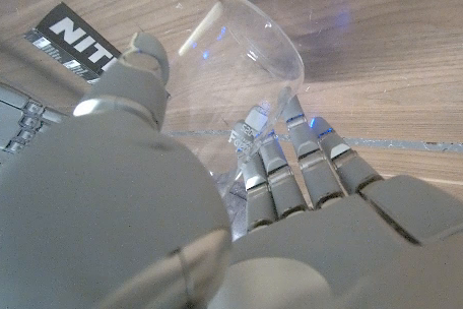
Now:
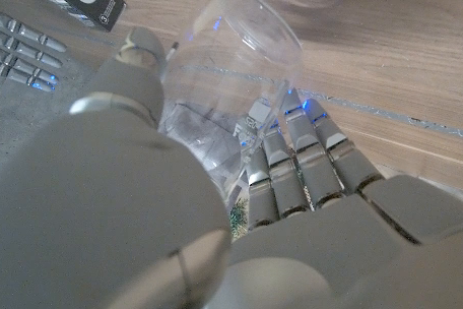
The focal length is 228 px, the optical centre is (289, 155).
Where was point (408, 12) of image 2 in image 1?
[396, 33]
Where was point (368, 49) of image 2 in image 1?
[368, 77]
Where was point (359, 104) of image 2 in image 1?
[371, 139]
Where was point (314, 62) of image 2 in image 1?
[321, 104]
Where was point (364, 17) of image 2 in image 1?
[358, 48]
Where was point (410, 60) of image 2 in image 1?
[409, 78]
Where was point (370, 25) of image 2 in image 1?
[365, 54]
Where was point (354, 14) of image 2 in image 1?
[350, 47]
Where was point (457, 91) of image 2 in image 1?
out of view
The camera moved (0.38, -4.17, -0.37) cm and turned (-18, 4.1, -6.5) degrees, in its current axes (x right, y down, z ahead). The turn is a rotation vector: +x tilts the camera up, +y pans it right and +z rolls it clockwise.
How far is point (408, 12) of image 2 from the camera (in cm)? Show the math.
In image 1: (396, 33)
Lens distortion: small, but non-square pixels can throw off triangulation
Depth ≈ 15.3 cm
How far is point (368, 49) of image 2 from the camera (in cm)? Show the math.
In image 1: (368, 77)
Lens distortion: small, but non-square pixels can throw off triangulation
Depth ≈ 20.0 cm
